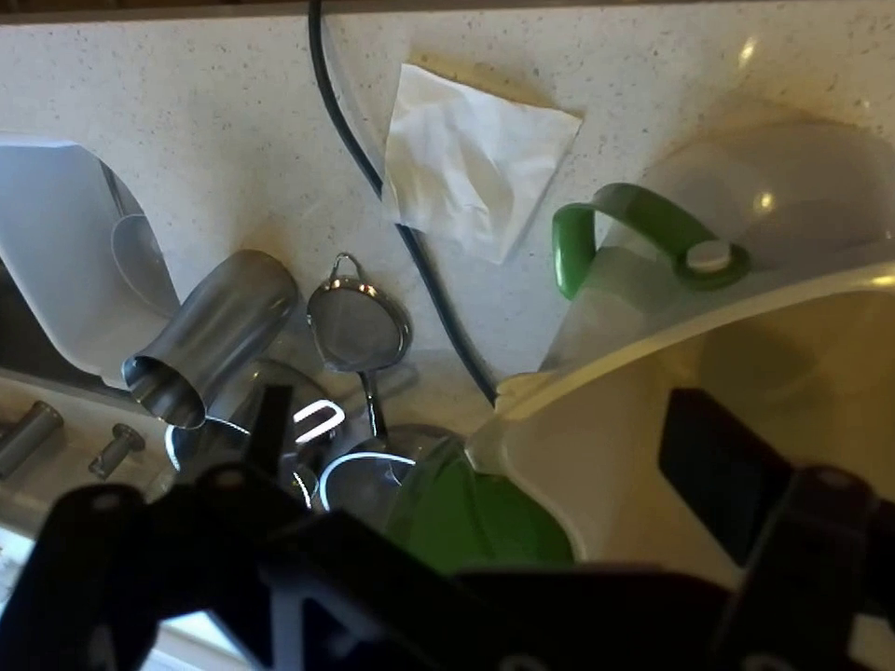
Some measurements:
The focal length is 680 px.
the thin white paper serviette tissue at (477, 145) width estimate (centimetres) ... 11.7
the thin white paper serviette tissue at (477, 145) depth from viewpoint (centimetres) ... 47.2
